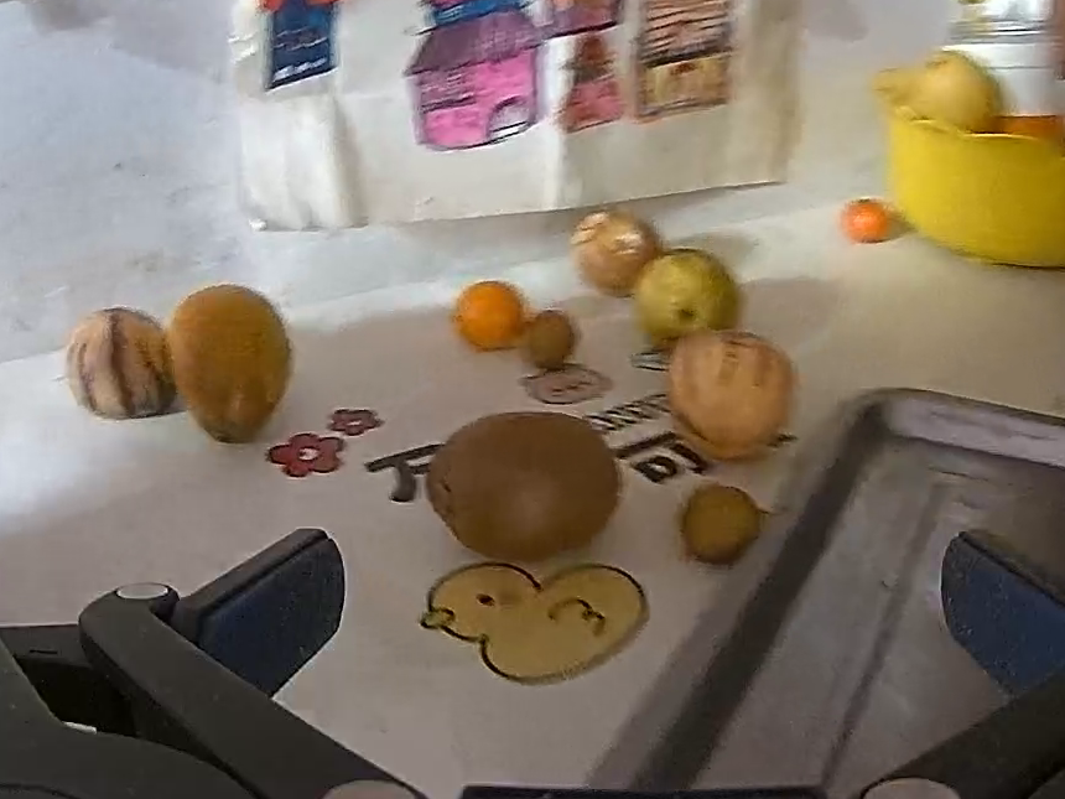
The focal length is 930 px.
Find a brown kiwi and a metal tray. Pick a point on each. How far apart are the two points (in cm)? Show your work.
Brown kiwi: at (524, 487), depth ≈ 29.2 cm
Metal tray: at (827, 665), depth ≈ 27.1 cm
Difference across the image ≈ 11.0 cm
Depth difference = 29.2 - 27.1 = 2.1 cm
Distance = √(difference across the image² + depth difference²) = √(11.0² + 2.1²) = 11.2 cm
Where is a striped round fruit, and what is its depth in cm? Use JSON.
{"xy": [119, 358], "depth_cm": 34.5}
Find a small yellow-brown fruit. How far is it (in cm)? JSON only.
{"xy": [229, 341], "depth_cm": 34.6}
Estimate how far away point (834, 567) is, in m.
0.316
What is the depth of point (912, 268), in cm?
59.7
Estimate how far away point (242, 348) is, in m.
0.347
